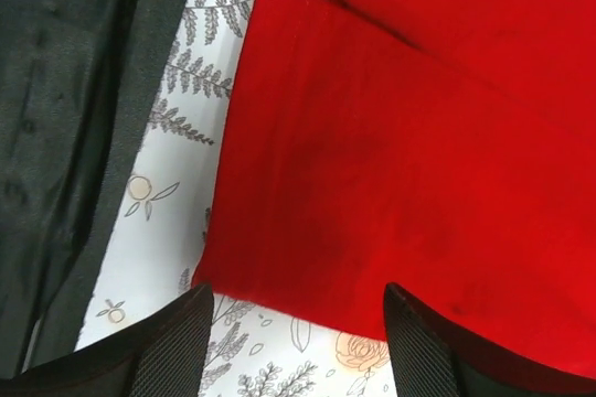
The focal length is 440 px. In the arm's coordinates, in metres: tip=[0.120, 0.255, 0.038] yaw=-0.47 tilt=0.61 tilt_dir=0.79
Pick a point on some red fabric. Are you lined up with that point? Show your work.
Red fabric: pixel (378, 168)
Where the gripper would land if lowered straight down: (285, 269)
Error right in the picture ≈ 0.036 m
Error up in the picture ≈ 0.038 m
Picture right, in the arm's axes = (cos(yaw), sin(yaw)) = (cos(-0.47), sin(-0.47)) = (0.892, -0.453)
Picture up, in the arm's axes = (-sin(yaw), cos(yaw)) = (0.453, 0.892)
Move = error right × picture right + error up × picture up = 0.036 × (0.892, -0.453) + 0.038 × (0.453, 0.892) = (0.049, 0.018) m
New position = tip + move = (0.120, 0.255) + (0.049, 0.018) = (0.169, 0.273) m
Distance to move = √(0.049² + 0.018²) = 0.052 m
Lined up (within 0.02 m)? 0.052 ≥ 0.02, so no
